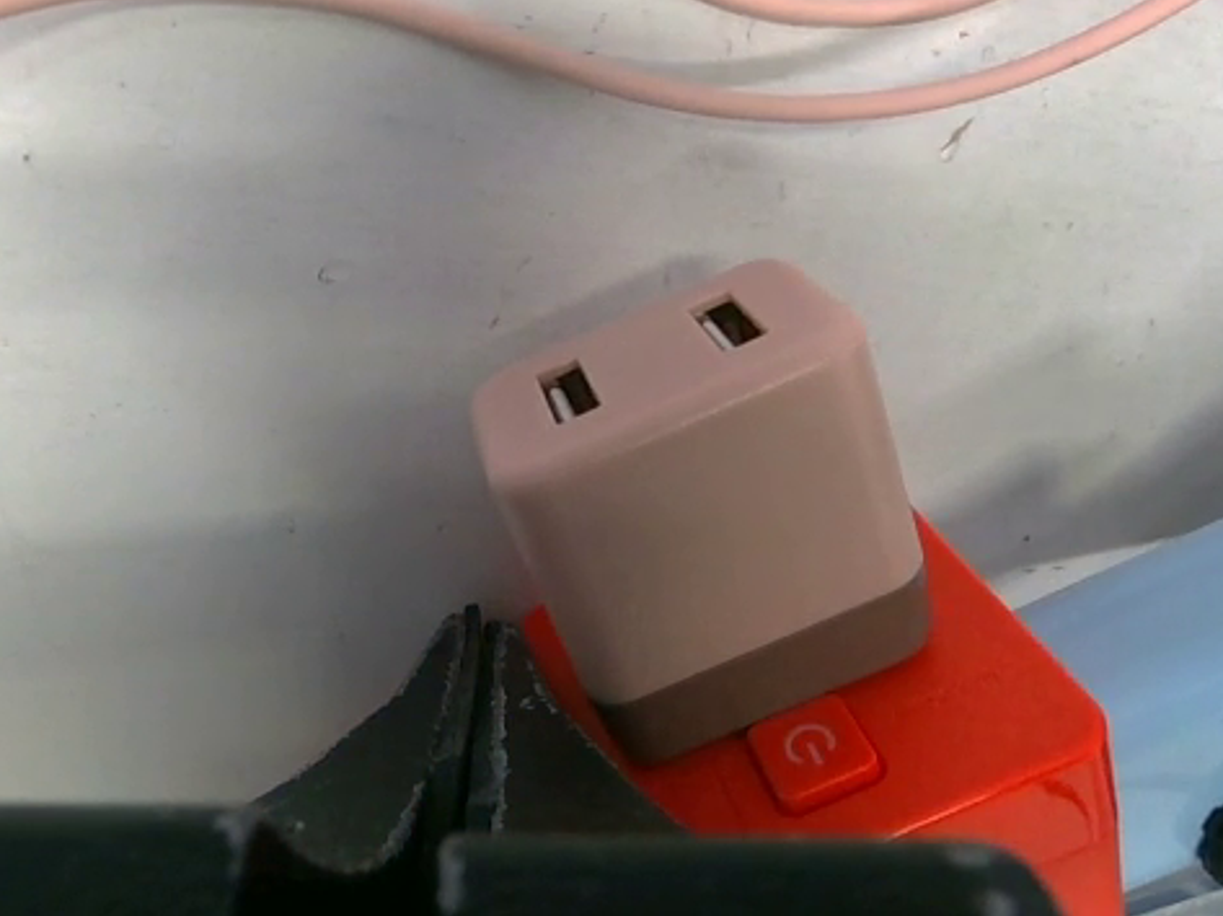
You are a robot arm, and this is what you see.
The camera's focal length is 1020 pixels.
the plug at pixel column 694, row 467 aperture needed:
40 mm.
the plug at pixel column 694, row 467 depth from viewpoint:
101 mm.
